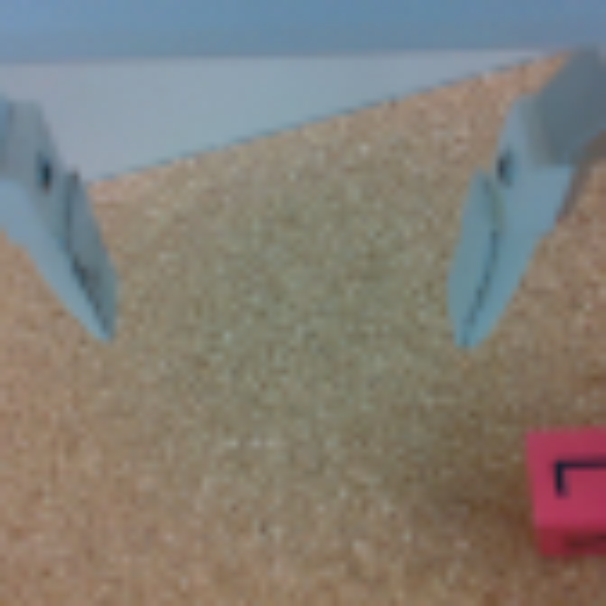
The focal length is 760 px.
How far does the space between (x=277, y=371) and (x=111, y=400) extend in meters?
0.082

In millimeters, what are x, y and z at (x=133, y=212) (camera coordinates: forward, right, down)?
(428, -99, -52)

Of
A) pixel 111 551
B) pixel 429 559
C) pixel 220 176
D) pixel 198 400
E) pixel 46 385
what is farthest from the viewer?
pixel 220 176

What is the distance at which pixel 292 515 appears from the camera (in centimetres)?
30.6

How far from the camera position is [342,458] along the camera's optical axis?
31.4 cm

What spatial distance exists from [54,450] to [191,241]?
0.414 feet

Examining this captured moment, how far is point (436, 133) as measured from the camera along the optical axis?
404mm

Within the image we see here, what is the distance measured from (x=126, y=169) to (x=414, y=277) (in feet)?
0.640

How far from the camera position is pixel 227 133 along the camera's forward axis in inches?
17.34

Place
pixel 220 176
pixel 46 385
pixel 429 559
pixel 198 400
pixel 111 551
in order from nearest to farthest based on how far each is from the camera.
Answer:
1. pixel 429 559
2. pixel 111 551
3. pixel 198 400
4. pixel 46 385
5. pixel 220 176

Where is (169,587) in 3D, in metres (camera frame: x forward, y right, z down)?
(0.303, -0.056, 0.113)

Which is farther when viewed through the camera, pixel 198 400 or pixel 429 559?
pixel 198 400

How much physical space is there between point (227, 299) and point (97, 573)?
137mm

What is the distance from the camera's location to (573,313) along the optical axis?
325 millimetres

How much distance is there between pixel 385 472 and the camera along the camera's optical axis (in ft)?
1.005

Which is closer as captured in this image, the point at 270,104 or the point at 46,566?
the point at 46,566

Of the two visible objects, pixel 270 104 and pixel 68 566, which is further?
pixel 270 104

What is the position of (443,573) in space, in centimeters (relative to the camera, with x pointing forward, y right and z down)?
(28.0, 4.9, 9.9)

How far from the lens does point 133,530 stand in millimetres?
320

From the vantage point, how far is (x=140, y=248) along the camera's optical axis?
410 millimetres

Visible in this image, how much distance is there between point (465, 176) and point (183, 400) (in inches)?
6.97

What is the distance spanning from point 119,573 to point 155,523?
0.93 inches

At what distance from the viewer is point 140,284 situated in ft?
1.299
